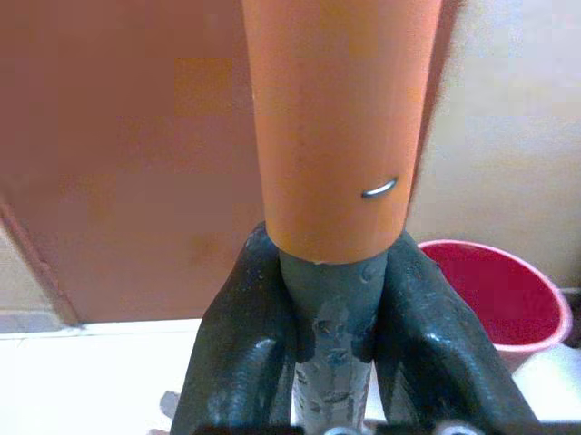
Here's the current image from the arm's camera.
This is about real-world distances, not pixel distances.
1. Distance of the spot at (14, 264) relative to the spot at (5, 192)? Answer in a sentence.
That's roughly 19.3 centimeters.
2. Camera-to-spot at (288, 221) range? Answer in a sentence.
The camera is 5.9 centimeters from the spot at (288, 221).
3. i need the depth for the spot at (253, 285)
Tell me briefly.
6.6 centimeters.
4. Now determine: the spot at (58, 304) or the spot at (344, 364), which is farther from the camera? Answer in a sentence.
The farther one is the spot at (58, 304).
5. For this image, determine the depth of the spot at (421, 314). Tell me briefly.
6.0 centimeters or so.
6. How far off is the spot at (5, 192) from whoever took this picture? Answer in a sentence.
It's about 68.4 centimeters away.
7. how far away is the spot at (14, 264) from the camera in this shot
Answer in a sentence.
It's about 79.0 centimeters away.
